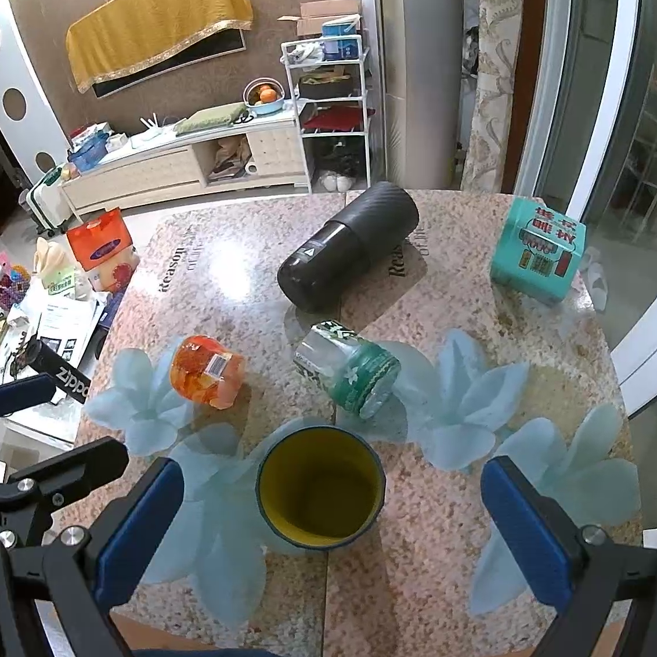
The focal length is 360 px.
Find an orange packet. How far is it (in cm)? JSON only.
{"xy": [207, 372], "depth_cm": 31.1}
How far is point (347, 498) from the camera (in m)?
0.279
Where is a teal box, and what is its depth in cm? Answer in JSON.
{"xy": [537, 259], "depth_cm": 31.9}
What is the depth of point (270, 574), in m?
0.269
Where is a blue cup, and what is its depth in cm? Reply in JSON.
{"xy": [322, 495], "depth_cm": 28.3}
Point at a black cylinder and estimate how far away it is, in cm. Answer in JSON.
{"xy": [349, 255], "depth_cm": 36.1}
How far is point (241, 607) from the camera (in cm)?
25.4
